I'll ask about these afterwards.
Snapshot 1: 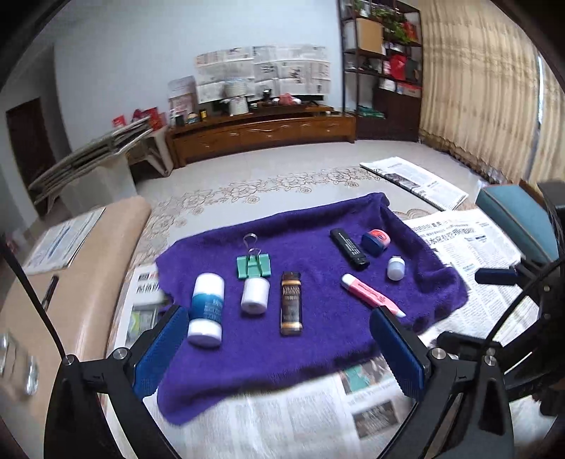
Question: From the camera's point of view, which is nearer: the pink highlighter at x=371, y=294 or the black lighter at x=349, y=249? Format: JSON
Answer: {"value": "pink highlighter"}

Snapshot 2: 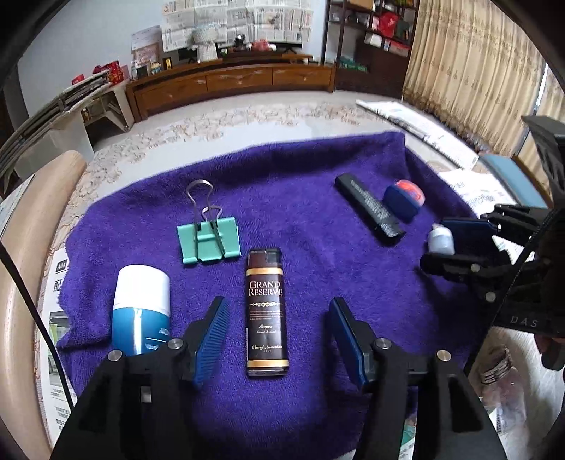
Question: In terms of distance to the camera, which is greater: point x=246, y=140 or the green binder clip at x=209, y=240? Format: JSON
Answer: {"value": "point x=246, y=140"}

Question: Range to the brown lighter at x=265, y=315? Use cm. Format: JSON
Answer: {"value_cm": 12}

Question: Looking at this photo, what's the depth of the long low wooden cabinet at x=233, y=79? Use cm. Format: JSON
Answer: {"value_cm": 136}

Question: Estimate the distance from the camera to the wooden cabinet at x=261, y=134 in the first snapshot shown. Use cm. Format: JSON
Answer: {"value_cm": 179}

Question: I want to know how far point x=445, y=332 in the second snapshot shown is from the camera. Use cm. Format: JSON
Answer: {"value_cm": 11}

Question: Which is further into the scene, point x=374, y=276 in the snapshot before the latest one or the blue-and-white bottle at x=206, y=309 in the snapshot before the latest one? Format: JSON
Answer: {"value": "point x=374, y=276 in the snapshot before the latest one"}

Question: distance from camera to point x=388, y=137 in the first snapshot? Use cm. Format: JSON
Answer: {"value_cm": 208}

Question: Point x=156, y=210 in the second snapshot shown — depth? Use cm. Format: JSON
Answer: {"value_cm": 16}

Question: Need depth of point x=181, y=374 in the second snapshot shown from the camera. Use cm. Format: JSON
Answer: {"value_cm": 6}

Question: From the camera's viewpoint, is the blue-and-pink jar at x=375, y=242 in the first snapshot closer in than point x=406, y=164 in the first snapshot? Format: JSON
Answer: {"value": true}

